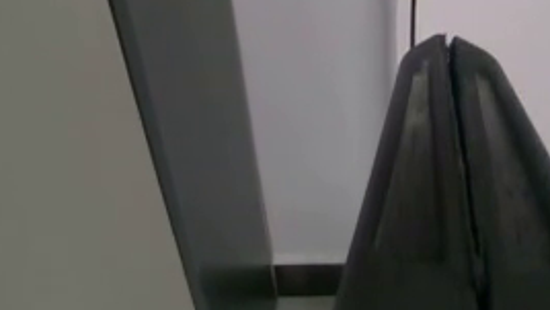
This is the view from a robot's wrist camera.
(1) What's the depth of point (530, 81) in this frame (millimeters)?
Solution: 444 millimeters.
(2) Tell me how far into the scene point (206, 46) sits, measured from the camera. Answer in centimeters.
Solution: 64.6 centimeters.
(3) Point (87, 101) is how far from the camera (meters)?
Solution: 0.504 meters.
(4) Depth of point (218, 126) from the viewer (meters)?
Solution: 0.696 meters.
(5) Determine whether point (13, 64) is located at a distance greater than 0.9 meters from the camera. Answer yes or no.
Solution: No.
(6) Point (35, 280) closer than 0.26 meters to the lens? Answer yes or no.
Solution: No.
